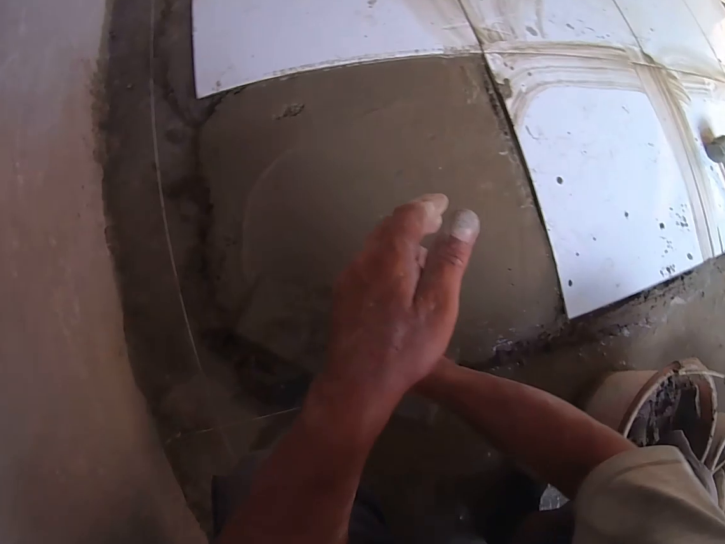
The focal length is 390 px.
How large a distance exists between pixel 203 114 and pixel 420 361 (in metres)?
0.554

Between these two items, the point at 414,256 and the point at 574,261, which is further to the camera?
the point at 574,261

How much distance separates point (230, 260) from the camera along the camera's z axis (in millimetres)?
538

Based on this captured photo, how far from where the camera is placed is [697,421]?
478 millimetres

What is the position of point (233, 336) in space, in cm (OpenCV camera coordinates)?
(-18.4, 8.9, 52.9)

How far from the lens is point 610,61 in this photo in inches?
25.17

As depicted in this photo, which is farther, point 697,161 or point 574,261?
point 697,161

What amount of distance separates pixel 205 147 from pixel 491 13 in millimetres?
598

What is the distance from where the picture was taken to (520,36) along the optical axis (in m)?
0.628

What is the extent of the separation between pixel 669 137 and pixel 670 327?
1.447 ft

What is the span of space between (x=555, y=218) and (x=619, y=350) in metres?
0.306

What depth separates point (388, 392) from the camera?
20.4 cm

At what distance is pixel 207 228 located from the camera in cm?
55.3

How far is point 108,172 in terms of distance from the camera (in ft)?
1.854

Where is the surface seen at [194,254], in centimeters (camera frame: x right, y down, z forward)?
(-25.5, -2.9, 55.5)

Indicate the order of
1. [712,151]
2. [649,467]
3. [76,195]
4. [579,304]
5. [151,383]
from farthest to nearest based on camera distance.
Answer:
1. [712,151]
2. [579,304]
3. [151,383]
4. [76,195]
5. [649,467]

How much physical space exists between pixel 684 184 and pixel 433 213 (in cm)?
80.9

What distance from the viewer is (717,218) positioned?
0.665 metres

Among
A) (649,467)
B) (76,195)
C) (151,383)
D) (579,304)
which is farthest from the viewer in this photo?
(579,304)

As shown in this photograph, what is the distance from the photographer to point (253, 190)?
549 mm

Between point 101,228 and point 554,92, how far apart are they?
2.680 feet

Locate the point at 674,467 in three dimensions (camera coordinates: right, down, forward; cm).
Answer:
(23.0, 14.4, 19.4)

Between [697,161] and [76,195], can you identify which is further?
[697,161]
